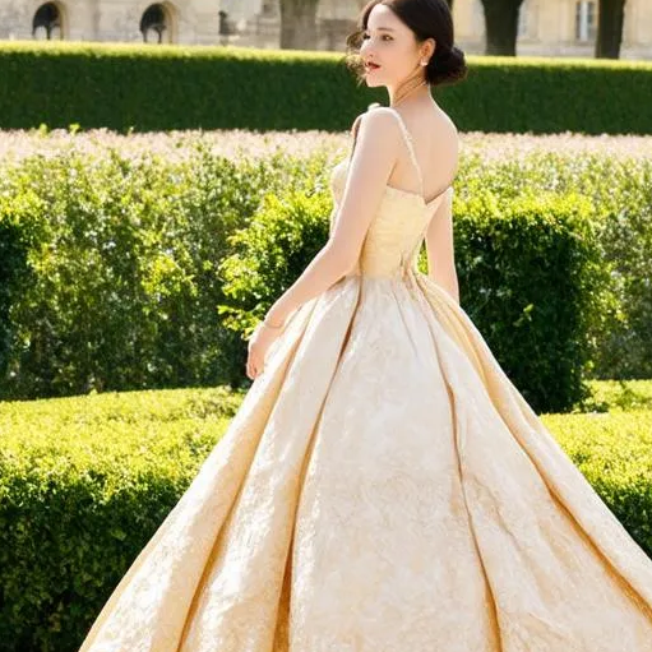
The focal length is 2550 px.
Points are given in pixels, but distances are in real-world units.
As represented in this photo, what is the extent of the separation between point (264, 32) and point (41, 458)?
1807 inches

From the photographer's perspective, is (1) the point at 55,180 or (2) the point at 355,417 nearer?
(2) the point at 355,417

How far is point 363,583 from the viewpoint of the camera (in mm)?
4898

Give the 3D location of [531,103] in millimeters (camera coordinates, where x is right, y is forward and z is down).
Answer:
(2054, 25451, -2220)

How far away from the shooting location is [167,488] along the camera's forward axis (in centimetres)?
686

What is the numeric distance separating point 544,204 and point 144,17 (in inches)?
1476

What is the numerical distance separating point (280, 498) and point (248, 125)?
64.3 ft

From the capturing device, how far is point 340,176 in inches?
206

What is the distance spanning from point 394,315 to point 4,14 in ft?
128

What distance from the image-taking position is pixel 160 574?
5106mm

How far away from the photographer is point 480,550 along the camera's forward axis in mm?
4988

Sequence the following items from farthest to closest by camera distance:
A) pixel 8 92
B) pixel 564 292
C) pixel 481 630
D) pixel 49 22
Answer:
1. pixel 49 22
2. pixel 8 92
3. pixel 564 292
4. pixel 481 630

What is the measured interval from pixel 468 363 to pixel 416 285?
0.20 m

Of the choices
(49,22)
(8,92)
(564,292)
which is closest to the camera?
(564,292)

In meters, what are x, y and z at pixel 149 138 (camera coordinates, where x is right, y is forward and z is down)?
(-0.87, 12.64, -0.93)

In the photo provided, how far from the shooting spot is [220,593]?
500 cm

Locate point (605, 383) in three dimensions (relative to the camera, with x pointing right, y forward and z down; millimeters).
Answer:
(1210, 11023, 249)

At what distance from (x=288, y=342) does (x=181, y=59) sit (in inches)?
757

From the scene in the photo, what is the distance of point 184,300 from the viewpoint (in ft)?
36.2

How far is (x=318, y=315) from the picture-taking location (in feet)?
17.0

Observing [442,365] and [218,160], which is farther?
[218,160]

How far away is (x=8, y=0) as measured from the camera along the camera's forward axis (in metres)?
43.5

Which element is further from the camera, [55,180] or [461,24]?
[461,24]
